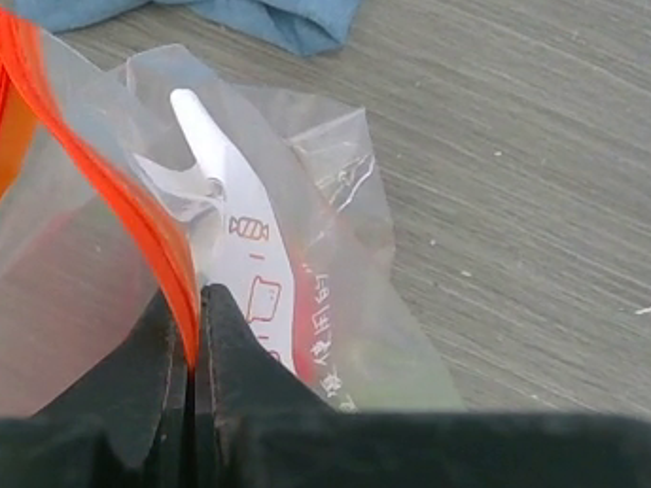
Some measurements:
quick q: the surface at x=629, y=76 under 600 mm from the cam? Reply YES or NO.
YES
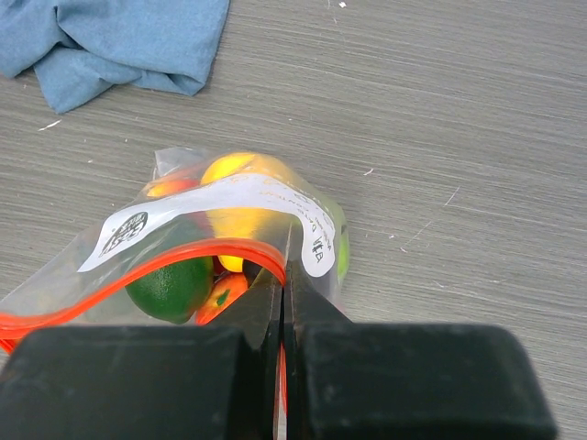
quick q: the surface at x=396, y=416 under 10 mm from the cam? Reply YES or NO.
NO
